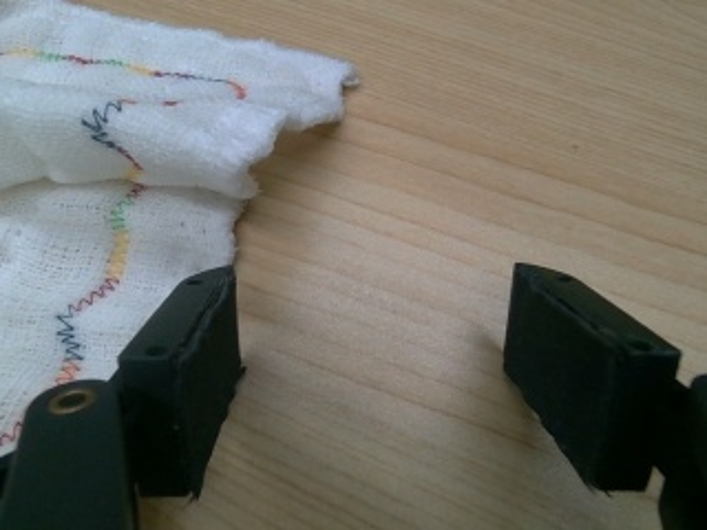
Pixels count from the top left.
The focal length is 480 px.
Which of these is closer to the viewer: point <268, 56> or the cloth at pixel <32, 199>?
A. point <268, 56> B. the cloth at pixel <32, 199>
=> B
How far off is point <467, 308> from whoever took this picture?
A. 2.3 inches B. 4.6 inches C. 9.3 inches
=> B
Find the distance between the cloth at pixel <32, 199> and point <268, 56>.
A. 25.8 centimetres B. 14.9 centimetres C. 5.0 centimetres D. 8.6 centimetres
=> D
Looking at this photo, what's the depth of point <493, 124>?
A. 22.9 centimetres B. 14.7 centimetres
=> B
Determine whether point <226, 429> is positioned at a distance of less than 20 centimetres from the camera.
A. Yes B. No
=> A
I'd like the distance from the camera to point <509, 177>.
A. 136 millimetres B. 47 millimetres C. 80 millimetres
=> A
